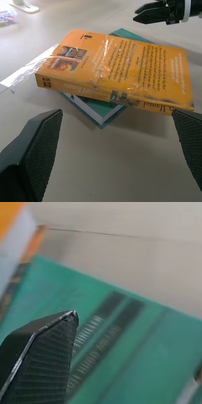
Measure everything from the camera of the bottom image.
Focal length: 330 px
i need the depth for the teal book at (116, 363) 150 millimeters
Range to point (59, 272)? 204 millimeters
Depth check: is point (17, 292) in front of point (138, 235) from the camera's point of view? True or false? true
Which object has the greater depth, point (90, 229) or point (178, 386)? point (90, 229)
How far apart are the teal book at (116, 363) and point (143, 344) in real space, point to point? 15 millimeters
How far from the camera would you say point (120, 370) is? 147 millimeters
